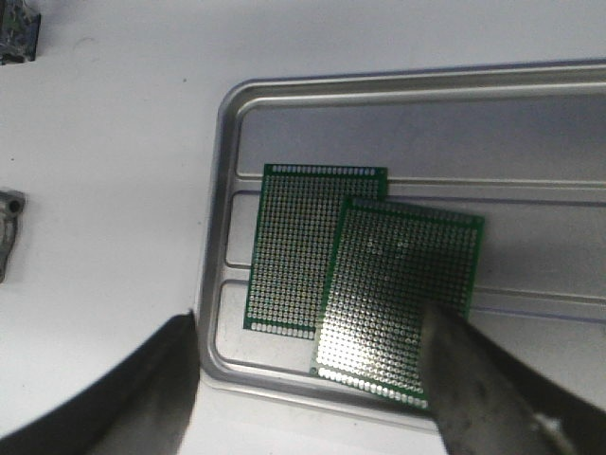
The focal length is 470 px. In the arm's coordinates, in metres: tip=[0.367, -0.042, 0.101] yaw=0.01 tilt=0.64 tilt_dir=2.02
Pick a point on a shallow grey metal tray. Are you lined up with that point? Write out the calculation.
Shallow grey metal tray: at (504, 144)
Going straight down, the gripper lands at: (375, 333)
Offset right in the picture ~ 0.059 m
Offset up in the picture ~ 0.077 m
Picture right, in the arm's axes = (cos(yaw), sin(yaw)) = (cos(0.01), sin(0.01)) = (1.000, 0.010)
Picture up, in the arm's axes = (-sin(yaw), cos(yaw)) = (-0.010, 1.000)
Move = offset right * picture right + offset up * picture up = 0.059 * (1.000, 0.010) + 0.077 * (-0.010, 1.000) = (0.058, 0.078) m
Target = tip + move = (0.367, -0.042) + (0.058, 0.078) = (0.425, 0.036) m
Length of the move = sqrt(0.058**2 + 0.078**2) = 0.097 m
Lined up (within 0.02 m)? 0.097 >= 0.02, so no
